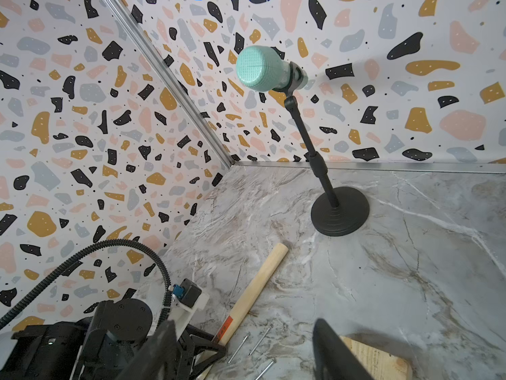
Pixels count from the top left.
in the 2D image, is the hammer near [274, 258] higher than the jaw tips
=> Yes.
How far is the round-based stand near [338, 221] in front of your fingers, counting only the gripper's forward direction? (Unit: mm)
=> 326 mm.
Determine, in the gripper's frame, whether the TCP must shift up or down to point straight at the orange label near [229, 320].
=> To aim directly at the orange label near [229, 320], the end effector must shift, in its own frame, down.
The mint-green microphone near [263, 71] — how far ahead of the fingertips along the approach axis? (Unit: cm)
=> Approximately 21.6 cm.
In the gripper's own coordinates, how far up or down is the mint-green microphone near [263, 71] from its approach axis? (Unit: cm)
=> You'd move 9.5 cm up.
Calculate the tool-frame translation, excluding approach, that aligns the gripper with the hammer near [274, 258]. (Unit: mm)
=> In gripper coordinates, pointing the fingers straight at the hammer near [274, 258] calls for a shift of 61 mm to the right and 224 mm down.
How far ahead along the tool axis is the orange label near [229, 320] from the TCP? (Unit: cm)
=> Looks like 23.5 cm.
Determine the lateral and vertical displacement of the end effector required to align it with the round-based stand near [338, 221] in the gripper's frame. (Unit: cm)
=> Go 18.3 cm to the right and 14.5 cm down.
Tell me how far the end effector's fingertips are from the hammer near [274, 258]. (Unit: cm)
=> Around 39.5 cm, I'd say.
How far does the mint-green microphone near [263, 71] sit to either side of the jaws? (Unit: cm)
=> I'd say 1.9 cm to the right.
